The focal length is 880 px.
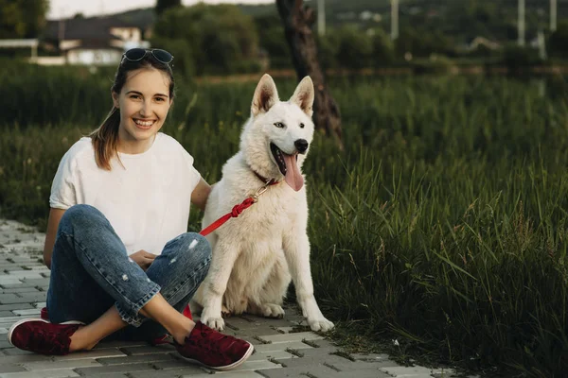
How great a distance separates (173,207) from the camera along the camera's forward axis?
15.5 ft

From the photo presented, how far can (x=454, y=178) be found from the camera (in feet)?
27.8

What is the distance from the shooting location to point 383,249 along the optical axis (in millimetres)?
5367

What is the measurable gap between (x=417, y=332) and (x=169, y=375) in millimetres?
1415

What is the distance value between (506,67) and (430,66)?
238 inches

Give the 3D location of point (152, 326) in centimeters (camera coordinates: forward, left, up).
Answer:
(457, 68, -72)

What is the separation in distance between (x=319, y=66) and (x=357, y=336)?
7.65m

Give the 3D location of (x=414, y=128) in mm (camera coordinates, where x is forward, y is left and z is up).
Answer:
(13164, -1955, 903)

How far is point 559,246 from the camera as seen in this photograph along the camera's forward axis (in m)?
4.92

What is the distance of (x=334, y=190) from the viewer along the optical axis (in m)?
8.14

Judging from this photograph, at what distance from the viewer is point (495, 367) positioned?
425 cm

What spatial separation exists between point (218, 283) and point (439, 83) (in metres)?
15.4

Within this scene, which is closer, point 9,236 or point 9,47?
point 9,236

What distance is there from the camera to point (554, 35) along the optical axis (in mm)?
61375

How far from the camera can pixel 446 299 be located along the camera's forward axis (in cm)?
475

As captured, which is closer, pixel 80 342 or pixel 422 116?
pixel 80 342

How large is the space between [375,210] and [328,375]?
6.81 feet

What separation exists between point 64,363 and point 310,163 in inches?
226

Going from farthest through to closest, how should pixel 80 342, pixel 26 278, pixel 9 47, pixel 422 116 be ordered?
pixel 9 47, pixel 422 116, pixel 26 278, pixel 80 342

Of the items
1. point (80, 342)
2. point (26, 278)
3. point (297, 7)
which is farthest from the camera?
point (297, 7)

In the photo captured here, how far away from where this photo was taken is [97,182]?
450 cm

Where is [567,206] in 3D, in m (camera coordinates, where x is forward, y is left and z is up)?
(6.51, -2.11, -0.13)

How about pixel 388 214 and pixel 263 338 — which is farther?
pixel 388 214
